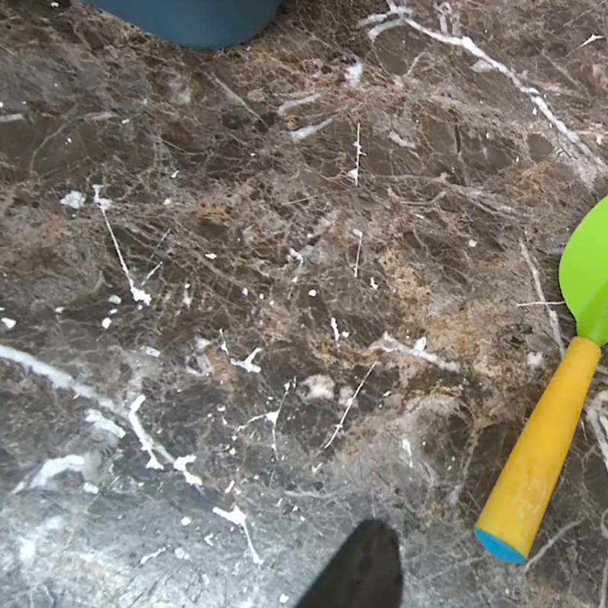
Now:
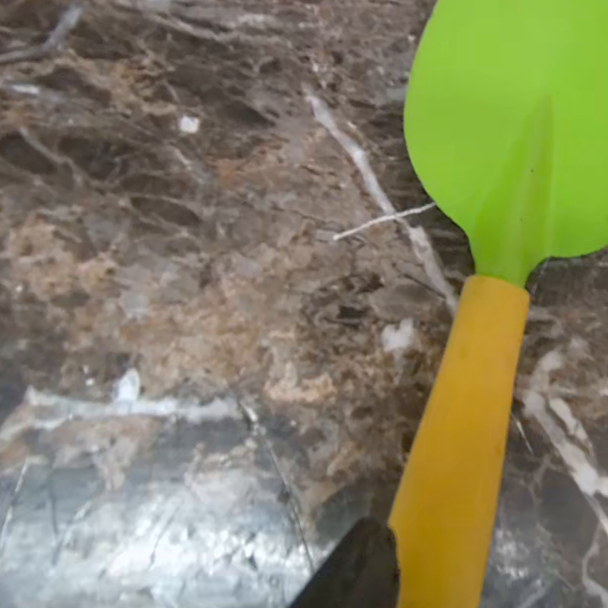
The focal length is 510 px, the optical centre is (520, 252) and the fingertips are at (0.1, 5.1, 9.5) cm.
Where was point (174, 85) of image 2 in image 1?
[471, 226]
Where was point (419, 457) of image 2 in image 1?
[531, 422]
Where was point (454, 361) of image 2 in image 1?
[557, 379]
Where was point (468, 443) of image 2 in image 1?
[556, 424]
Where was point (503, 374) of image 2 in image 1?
[579, 393]
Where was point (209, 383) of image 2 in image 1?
[451, 353]
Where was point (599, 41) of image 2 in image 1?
out of view
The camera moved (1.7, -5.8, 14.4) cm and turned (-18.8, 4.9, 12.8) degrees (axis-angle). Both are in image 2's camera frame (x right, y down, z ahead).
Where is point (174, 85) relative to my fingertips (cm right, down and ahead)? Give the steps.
Match in image 1: (471, 226)
Lens distortion: small
Corrected for the turn = (471, 226) rotated by (18.8, -4.9, -12.8) degrees = (397, 67)
Disparity in x = 397 - 174 = 223 px
Pixels from centre = 397 - 520 = -123 px
Depth = (focal length · move right - pixels from centre · move ahead) / disparity = (510 · 1.7 - (-123) · 14.4) / 223 = (867 - (-1771.2)) / 223 = 2638.2 / 223 = 11.8 cm
Right of the camera ≈ -8.0 cm
Down from the camera ≈ -3.6 cm
From the fingertips = (right, down, depth) - fingertips = (-8.0, -3.6, 11.8) - (0.1, 5.1, 9.5) = (-8.1, -8.7, 2.3) cm
Between the fingers? no
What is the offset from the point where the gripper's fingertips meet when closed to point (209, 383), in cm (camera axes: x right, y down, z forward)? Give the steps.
Match in image 1: (451, 353)
Lens distortion: small
Corrected for the turn = (451, 353) rotated by (18.8, -4.9, -12.8) degrees = (413, 203)
Disparity in x = 413 - 209 = 204 px
Pixels from centre = 413 - 520 = -107 px
Depth = (focal length · move right - pixels from centre · move ahead) / disparity = (510 · 1.7 - (-107) · 14.4) / 204 = (867 - (-1540.8)) / 204 = 2407.8 / 204 = 11.8 cm
Right of the camera ≈ -7.2 cm
Down from the camera ≈ 2.8 cm
From the fingertips = (right, down, depth) - fingertips = (-7.2, 2.8, 11.8) - (0.1, 5.1, 9.5) = (-7.3, -2.3, 2.3) cm
Between the fingers? no
